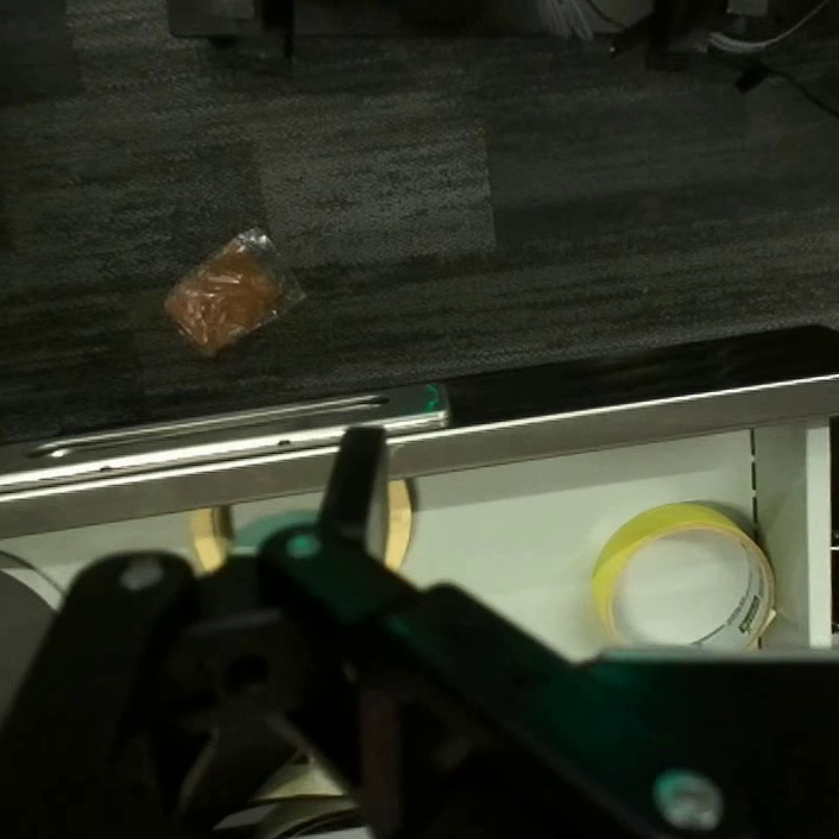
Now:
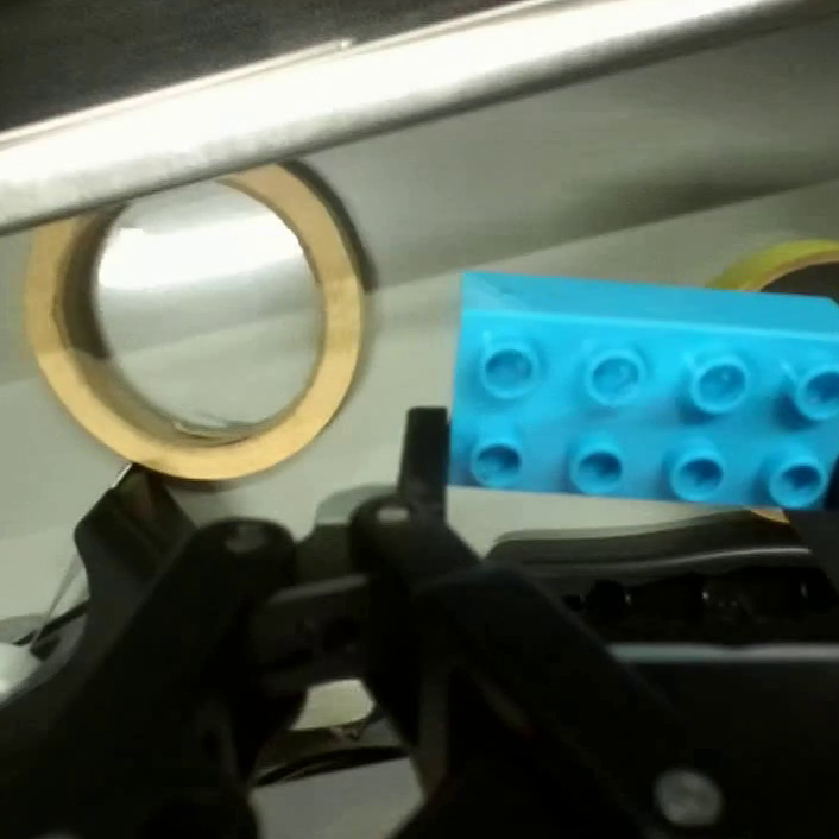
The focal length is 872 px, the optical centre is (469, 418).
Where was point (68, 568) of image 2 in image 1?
hidden
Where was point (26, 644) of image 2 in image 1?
hidden
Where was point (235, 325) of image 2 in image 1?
hidden
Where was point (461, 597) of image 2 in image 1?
on the gripper
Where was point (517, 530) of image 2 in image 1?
hidden
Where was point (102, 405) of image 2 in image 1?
hidden
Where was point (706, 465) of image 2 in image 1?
hidden
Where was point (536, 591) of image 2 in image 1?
on the gripper
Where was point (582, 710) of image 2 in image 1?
on the gripper
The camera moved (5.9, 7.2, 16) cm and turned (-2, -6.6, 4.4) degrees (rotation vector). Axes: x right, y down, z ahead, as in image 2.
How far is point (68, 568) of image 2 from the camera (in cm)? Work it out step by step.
Match in image 1: hidden, so can't triangulate
Depth by eye ≈ 31.9 cm
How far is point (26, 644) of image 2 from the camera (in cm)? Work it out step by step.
Match in image 1: hidden, so can't triangulate
Depth by eye ≈ 31.8 cm
